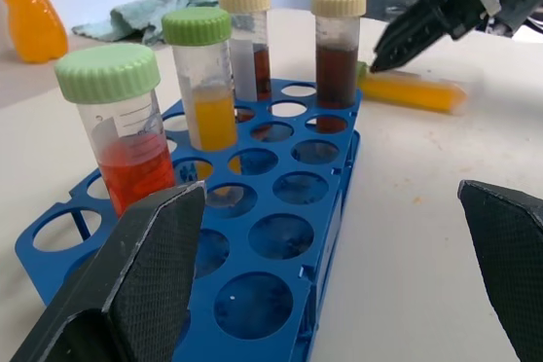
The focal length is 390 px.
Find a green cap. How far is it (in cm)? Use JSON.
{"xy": [109, 72], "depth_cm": 12.7}
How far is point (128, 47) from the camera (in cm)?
14.5
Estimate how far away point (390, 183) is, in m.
0.266
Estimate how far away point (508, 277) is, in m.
0.079
